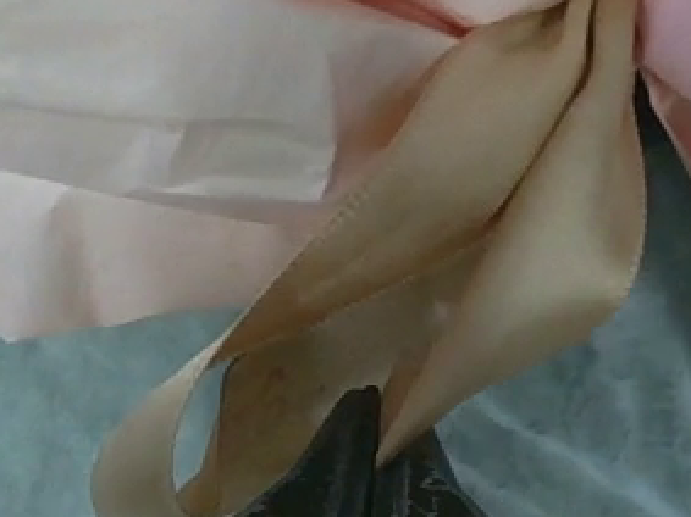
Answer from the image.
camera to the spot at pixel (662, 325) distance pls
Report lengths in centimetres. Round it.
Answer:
17 centimetres
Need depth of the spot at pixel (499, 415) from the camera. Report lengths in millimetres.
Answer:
176 millimetres
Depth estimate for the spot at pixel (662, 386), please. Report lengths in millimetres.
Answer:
171 millimetres
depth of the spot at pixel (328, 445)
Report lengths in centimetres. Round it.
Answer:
12 centimetres
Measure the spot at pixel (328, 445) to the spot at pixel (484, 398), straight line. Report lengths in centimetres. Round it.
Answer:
6 centimetres
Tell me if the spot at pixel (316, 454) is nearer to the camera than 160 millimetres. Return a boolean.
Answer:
True
